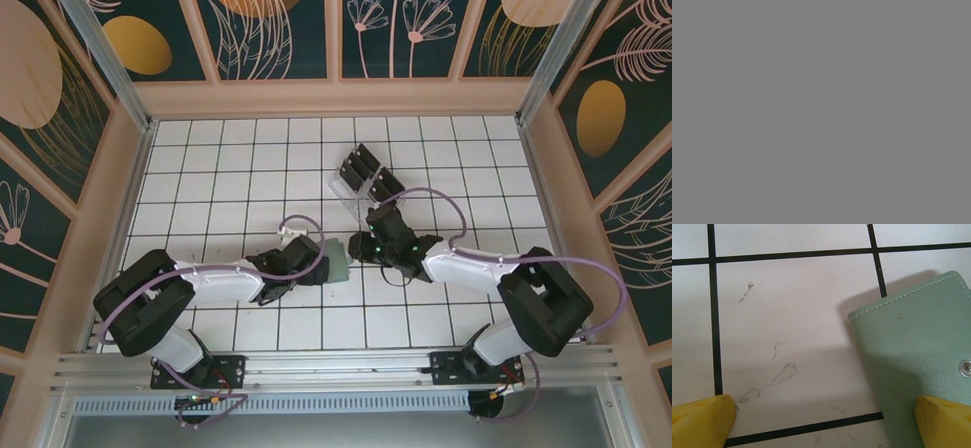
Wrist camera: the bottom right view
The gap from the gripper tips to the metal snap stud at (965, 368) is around 3 in.
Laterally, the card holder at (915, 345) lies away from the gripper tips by 2 in to the right.
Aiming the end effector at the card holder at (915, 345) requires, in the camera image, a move up.
